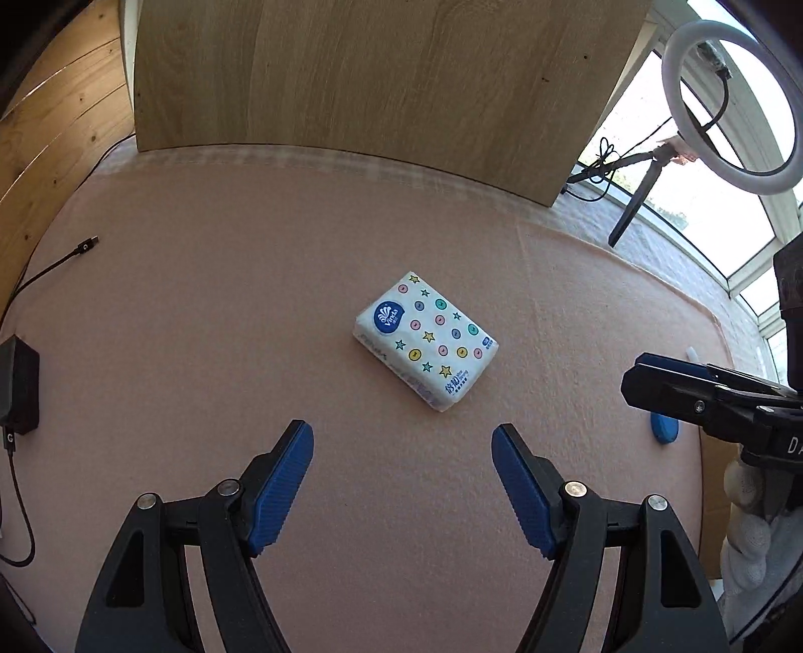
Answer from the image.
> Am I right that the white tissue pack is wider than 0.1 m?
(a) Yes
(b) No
b
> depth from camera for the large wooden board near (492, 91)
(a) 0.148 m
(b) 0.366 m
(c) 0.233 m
c
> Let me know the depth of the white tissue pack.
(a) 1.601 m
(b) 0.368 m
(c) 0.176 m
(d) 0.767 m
c
